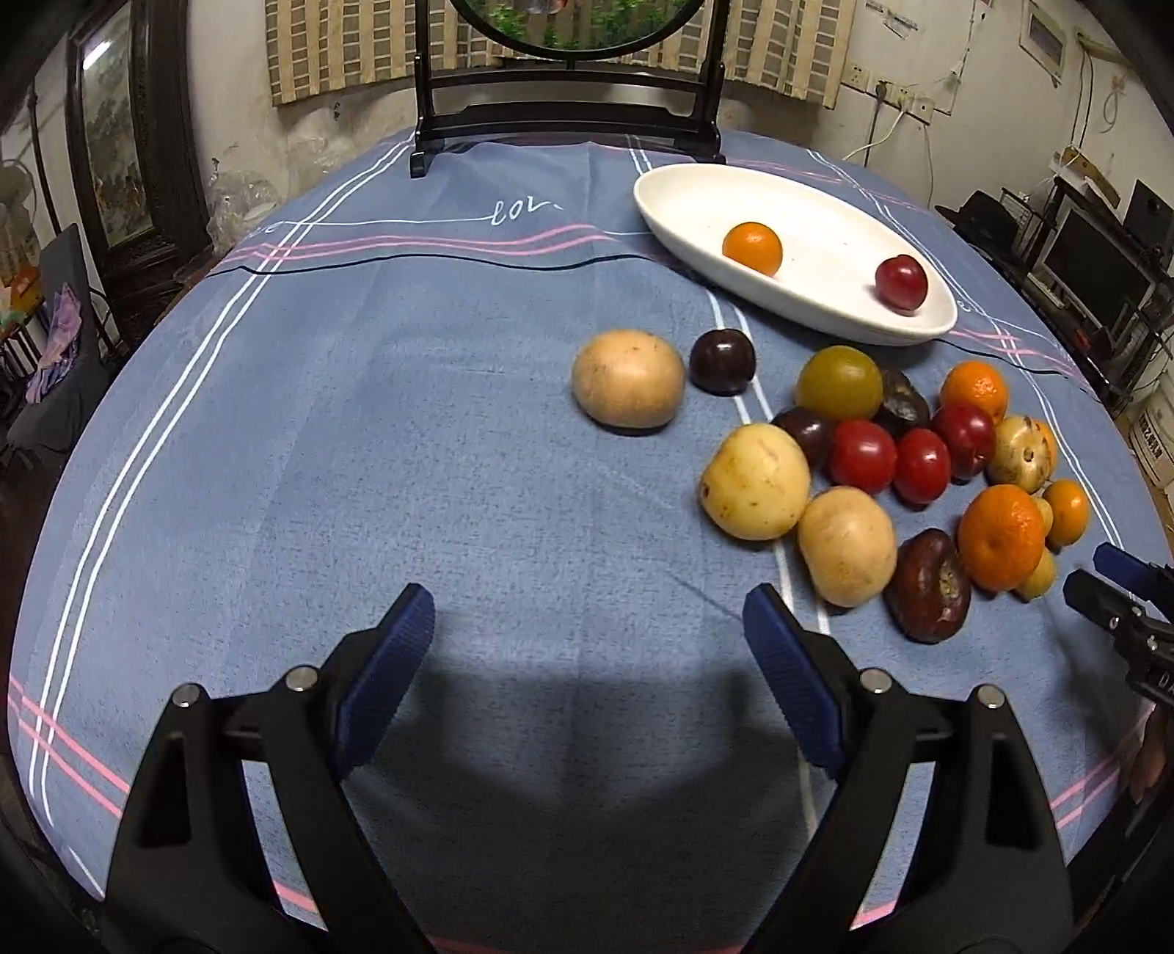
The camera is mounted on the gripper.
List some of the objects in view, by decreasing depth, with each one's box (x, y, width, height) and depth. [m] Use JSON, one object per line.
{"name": "black mirror stand", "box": [410, 0, 319, 178], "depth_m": 0.437}
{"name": "white oval plate", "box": [633, 164, 324, 182], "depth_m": 0.309}
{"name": "red cherry tomato", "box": [875, 254, 53, 58], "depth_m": 0.238}
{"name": "dark purple round fruit", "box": [689, 329, 67, 67], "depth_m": 0.185}
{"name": "dark brown dried fruit", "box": [873, 368, 57, 72], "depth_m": 0.173}
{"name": "brown round potato", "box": [572, 329, 113, 101], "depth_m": 0.165}
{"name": "olive green round fruit", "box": [795, 345, 89, 76], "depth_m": 0.165}
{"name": "red cherry tomato", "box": [931, 403, 65, 78], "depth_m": 0.157}
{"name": "dark purple round fruit", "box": [771, 407, 65, 65], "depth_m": 0.153}
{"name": "red cherry tomato", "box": [893, 428, 59, 78], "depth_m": 0.152}
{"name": "red cherry tomato", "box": [828, 420, 69, 75], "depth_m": 0.151}
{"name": "yellow potato", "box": [699, 423, 112, 119], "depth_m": 0.133}
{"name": "yellow potato", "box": [798, 487, 99, 121], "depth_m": 0.122}
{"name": "dark brown dried fruit", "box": [884, 528, 87, 116], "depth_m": 0.120}

